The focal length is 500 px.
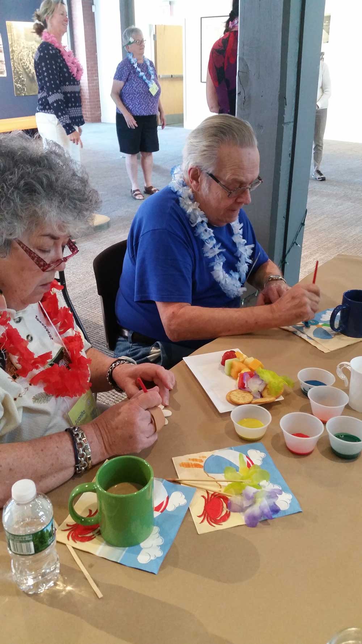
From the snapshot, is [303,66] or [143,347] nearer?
[143,347]

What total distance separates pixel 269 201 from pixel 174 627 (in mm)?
2167

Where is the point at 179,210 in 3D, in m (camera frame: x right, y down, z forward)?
(0.00, -0.37, 1.64)

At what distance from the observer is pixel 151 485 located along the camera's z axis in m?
0.80

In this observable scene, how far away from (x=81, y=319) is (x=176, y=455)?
247 centimetres

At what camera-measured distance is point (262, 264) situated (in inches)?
78.3

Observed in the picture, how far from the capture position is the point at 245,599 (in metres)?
0.73

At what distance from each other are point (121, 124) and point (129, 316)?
429 cm

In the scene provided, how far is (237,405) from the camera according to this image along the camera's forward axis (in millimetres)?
1175

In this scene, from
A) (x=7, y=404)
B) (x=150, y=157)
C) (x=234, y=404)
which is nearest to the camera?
(x=7, y=404)

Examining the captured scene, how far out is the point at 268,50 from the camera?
2.23 m

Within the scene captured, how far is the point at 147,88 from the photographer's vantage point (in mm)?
5309

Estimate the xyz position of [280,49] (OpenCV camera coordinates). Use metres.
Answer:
(0.44, -1.20, 2.21)

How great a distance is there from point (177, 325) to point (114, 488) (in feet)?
2.37

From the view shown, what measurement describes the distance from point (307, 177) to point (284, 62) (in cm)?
66

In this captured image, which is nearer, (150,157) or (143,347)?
(143,347)

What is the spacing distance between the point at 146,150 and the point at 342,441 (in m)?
5.17

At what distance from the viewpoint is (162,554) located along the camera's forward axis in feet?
2.65

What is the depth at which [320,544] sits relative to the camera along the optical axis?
824 millimetres

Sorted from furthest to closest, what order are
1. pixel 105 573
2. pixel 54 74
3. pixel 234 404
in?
1. pixel 54 74
2. pixel 234 404
3. pixel 105 573

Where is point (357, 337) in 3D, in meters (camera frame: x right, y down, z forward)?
(0.53, 0.05, 1.51)

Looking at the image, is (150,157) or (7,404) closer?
(7,404)

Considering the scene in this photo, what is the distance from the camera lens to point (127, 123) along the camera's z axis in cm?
534
